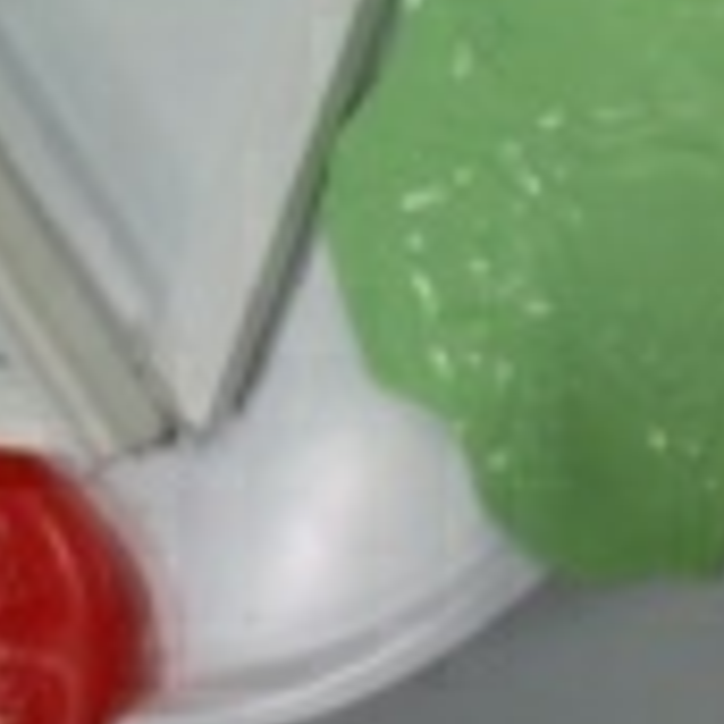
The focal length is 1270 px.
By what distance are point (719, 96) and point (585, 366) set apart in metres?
0.031

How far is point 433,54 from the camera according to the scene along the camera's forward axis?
0.137 m

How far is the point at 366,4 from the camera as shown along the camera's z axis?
0.138m

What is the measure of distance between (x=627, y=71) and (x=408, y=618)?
0.249ft

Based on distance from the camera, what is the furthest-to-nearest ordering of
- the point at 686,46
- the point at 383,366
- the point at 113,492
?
1. the point at 113,492
2. the point at 383,366
3. the point at 686,46

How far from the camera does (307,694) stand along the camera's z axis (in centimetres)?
17.1

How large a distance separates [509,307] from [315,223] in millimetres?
29

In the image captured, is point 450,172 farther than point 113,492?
No

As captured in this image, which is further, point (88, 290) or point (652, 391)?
point (88, 290)

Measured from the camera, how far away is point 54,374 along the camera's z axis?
15.8 cm

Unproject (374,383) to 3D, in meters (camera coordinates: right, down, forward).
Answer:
(0.002, 0.003, 0.154)

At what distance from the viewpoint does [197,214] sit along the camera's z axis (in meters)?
0.155

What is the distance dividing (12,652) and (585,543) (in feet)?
0.319

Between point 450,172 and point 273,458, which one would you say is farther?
point 273,458

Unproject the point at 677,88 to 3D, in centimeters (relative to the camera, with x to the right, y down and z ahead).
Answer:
(3.0, -2.6, 12.1)

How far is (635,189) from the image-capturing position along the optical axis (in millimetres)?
126

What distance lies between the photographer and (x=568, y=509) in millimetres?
139

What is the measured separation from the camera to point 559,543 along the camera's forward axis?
0.140 meters

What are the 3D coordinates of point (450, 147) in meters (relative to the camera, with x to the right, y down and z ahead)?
(0.010, -0.023, 0.138)

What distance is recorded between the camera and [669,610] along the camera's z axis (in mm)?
247

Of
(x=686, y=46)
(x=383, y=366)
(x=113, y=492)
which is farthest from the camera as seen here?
(x=113, y=492)

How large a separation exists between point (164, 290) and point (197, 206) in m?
0.014
